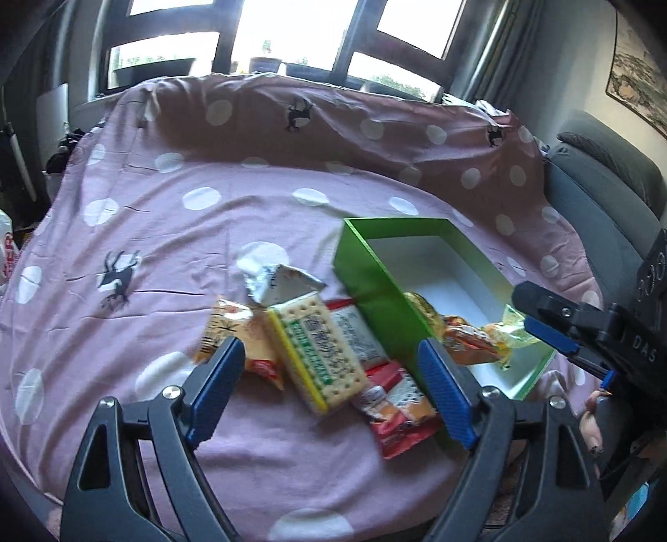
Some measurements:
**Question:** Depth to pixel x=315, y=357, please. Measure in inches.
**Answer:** 8.1in.

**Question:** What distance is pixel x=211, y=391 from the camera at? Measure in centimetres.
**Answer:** 7.7cm.

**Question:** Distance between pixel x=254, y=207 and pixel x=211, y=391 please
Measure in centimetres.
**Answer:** 35.8cm.

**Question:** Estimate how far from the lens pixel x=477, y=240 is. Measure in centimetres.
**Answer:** 53.6cm.

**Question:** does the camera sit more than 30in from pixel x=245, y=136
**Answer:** No.

